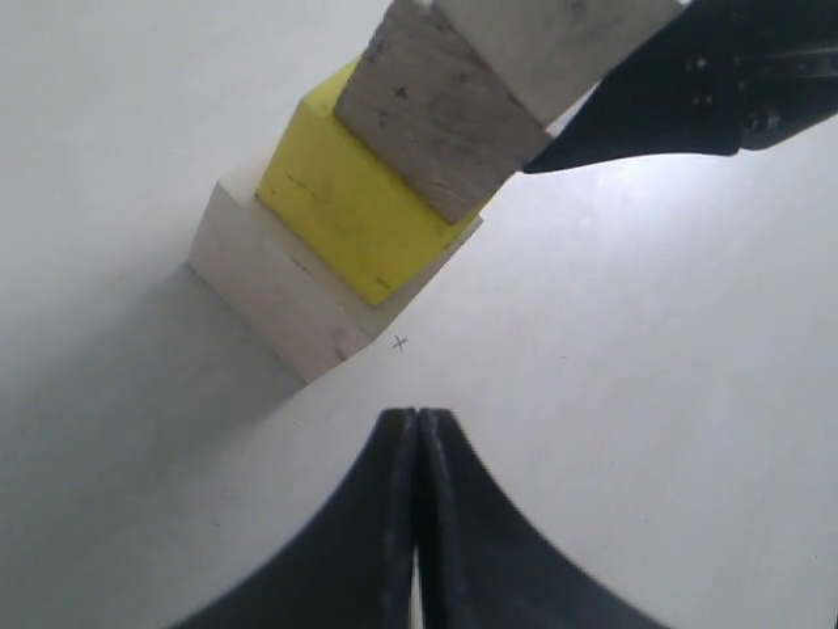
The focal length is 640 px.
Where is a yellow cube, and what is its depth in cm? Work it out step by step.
Pixel: (338, 197)
Endpoints: (293, 115), (423, 268)
Span in the image = sqrt((423 - 293)^2 + (268 - 115)^2) = 201 px
Real span ≈ 6.1 cm
Distance from the camera = focal length * real span / span in the image = 640 * 6.1 / 201 = 19.4 cm
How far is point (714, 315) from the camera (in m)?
0.445
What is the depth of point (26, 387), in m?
0.251
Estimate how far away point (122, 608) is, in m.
0.241
